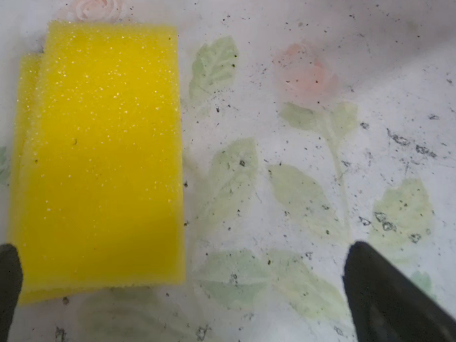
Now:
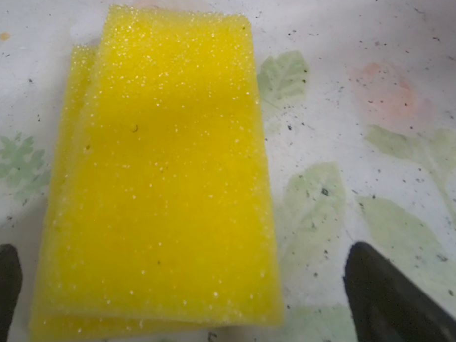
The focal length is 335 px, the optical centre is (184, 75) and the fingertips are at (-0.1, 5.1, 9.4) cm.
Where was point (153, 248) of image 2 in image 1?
[90, 238]
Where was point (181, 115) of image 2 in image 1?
[113, 126]
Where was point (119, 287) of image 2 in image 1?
[66, 268]
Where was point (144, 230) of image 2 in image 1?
[83, 225]
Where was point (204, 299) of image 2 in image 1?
[128, 270]
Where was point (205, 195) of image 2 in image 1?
[130, 194]
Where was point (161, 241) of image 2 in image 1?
[96, 232]
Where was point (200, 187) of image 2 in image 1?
[127, 187]
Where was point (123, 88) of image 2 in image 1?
[63, 106]
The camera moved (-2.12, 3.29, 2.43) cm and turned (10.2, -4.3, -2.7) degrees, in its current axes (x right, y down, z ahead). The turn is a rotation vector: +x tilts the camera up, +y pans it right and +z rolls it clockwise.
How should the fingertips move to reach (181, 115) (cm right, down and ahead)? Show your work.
Match in image 1: (113, 126)
Lens distortion: small
Corrected for the turn = (113, 126) rotated by (-10.2, 4.3, 2.7) degrees = (133, 185)
Disparity in y = 185 - 115 = 70 px
Pixels from centre = 185 - 75 = 110 px
Depth = (focal length * move down - pixels from centre * move ahead) / disparity = (335 * 3.29 - 110 * 2.43) / 70 = (1102.15 - 267.3) / 70 = 834.85 / 70 = 11.9 cm
Right of the camera = (x - centre x) * depth / focal length = (181 - 184) * 11.9 / 335 = -0.1 cm
Down from the camera = (y - centre y) * depth / focal length = (115 - 75) * 11.9 / 335 = 1.4 cm
Offset = (right, down, depth) - fingertips = (-0.1, 1.4, 11.9) - (-0.1, 5.1, 9.4) = (0.0, -3.7, 2.5) cm
Is that point where the fingertips would close? no
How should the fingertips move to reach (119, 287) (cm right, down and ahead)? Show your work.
Match in image 1: (66, 268)
Lens distortion: small, but non-square pixels can throw off triangulation
Depth by eye ~ 9.1 cm
Right of the camera ~ -1.8 cm
Down from the camera ~ 5.4 cm
Offset = (right, down, depth) - fingertips = (-1.8, 5.4, 9.1) - (-0.1, 5.1, 9.4) = (-1.7, 0.3, -0.3) cm
Is that point where the fingertips would close? yes
